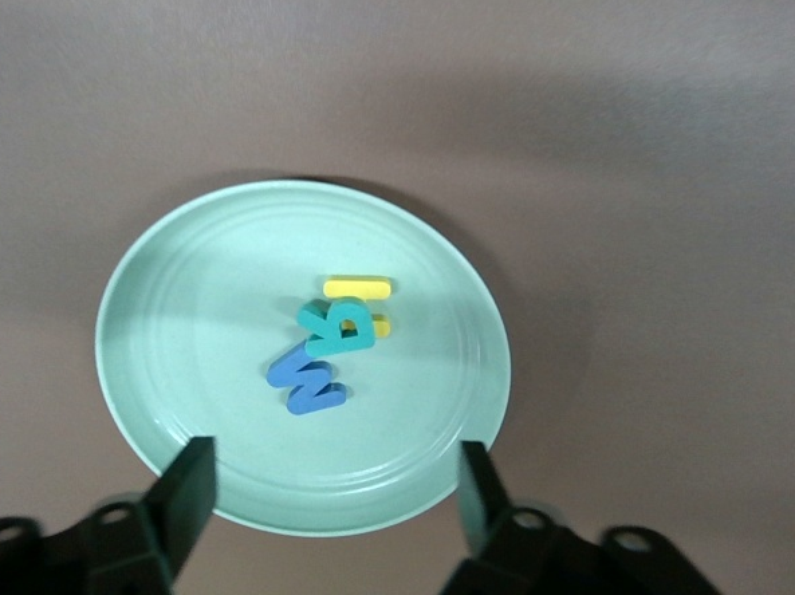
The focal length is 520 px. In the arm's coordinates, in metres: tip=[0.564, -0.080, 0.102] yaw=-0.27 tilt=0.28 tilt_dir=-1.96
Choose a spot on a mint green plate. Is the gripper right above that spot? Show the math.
Mint green plate: at (203, 299)
Going straight down, the gripper lands at: (354, 342)
Offset right in the image: about -0.074 m
Offset up in the image: about 0.018 m
Image right, in the arm's axes = (cos(yaw), sin(yaw)) = (cos(-0.27), sin(-0.27)) = (0.964, -0.267)
Image up, in the arm's axes = (-sin(yaw), cos(yaw)) = (0.267, 0.964)
Move = offset right * image right + offset up * image up = -0.074 * (0.964, -0.267) + 0.018 * (0.267, 0.964) = (-0.067, 0.037) m
Goal = tip + move = (0.564, -0.080) + (-0.067, 0.037) = (0.497, -0.043) m
Distance to move = sqrt((-0.067)^2 + 0.037^2) = 0.077 m
Lined up (within 0.02 m)? 0.077 >= 0.02, so no
